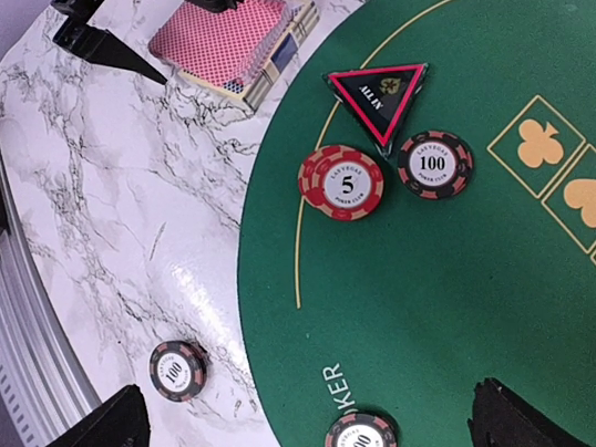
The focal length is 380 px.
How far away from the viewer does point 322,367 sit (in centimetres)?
20.7

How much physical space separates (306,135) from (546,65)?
0.560 ft

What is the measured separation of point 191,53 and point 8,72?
0.357m

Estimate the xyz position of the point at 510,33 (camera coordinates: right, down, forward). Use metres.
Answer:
(0.145, -0.131, 0.212)

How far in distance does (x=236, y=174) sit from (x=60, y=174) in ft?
0.603

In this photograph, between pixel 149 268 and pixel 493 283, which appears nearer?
pixel 493 283

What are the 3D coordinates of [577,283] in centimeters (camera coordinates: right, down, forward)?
(15.9, 3.5, 17.5)

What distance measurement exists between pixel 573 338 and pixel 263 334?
7.20 inches

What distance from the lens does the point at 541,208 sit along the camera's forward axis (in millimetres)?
189

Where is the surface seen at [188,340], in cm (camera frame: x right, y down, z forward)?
(-7.1, 7.6, 23.5)

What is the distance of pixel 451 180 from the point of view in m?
0.197

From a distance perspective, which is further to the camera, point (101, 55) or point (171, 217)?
point (171, 217)

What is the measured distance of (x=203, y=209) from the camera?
24.9 centimetres

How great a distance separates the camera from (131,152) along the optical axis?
0.278m

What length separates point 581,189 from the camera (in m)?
0.184

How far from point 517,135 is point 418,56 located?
8.3cm

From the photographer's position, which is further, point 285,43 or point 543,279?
point 285,43

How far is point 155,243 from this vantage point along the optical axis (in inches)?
10.03

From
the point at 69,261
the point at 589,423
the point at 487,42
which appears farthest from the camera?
the point at 69,261

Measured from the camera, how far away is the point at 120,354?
9.73 inches

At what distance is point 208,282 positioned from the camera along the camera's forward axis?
238 millimetres

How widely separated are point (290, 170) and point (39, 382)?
28.8cm

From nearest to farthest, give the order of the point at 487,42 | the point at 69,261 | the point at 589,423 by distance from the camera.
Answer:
the point at 589,423, the point at 487,42, the point at 69,261
